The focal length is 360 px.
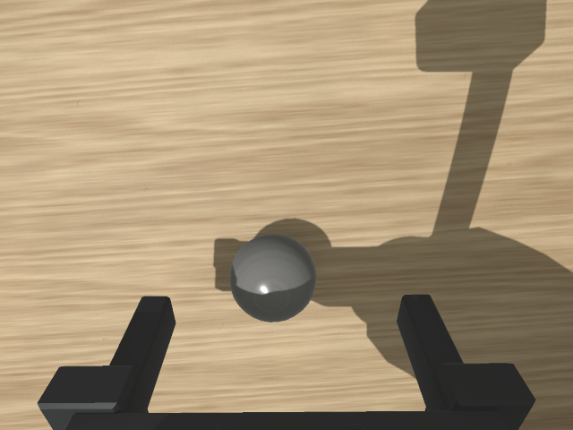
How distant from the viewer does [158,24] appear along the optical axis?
0.505 feet

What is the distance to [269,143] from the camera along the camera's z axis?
0.168 metres

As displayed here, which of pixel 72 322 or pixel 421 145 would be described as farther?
pixel 72 322

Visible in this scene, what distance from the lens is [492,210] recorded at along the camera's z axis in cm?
17.7

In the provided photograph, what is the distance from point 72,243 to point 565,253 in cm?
25.2

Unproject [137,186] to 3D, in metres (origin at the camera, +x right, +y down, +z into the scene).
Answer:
(-0.072, -0.014, 0.173)

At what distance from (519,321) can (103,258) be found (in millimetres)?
223

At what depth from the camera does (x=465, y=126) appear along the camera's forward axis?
16.6 centimetres

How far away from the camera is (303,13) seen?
0.502ft

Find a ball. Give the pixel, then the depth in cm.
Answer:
(272, 278), 14.4 cm

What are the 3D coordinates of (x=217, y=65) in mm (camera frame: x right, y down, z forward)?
(-31, -66, 158)

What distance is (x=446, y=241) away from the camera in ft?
0.594

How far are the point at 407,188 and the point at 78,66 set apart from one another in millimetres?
161

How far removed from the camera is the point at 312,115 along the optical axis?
0.539ft

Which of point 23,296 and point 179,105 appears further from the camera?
point 23,296

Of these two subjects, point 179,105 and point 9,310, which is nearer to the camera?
point 179,105

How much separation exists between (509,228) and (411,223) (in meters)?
0.050

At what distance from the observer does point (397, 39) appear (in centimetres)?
15.6
